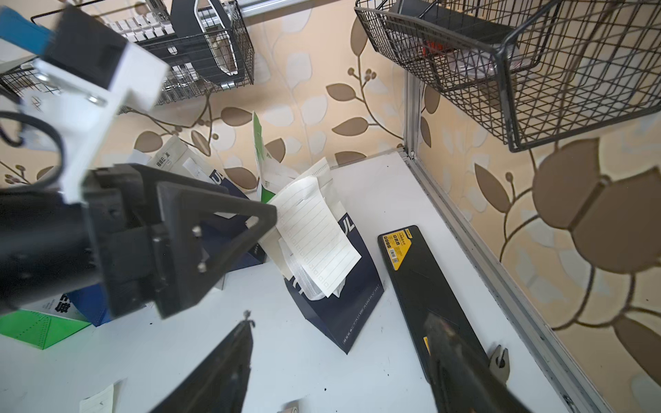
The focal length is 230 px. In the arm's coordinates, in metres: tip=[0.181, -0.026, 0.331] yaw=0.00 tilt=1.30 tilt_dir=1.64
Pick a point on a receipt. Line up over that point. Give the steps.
Receipt: pixel (314, 236)
Going straight down, the gripper lands: below the image
Error right in the image ≈ -0.052 m
Error up in the image ≈ 0.144 m
Image right, in the arm's axes = (cos(yaw), sin(yaw)) = (cos(0.00), sin(0.00)) = (1.000, 0.000)
Image up, in the arm's axes = (-sin(yaw), cos(yaw)) = (0.000, 1.000)
Move = error right × image right + error up × image up = -0.052 × (1.000, 0.000) + 0.144 × (0.000, 1.000) = (-0.052, 0.144) m
New position = tip + move = (0.181, -0.026) + (-0.052, 0.144) = (0.129, 0.118) m
Distance to move = √((-0.052)² + 0.144²) = 0.153 m
Lined up before moving (within 0.02 m)? 0.153 ≥ 0.02, so no
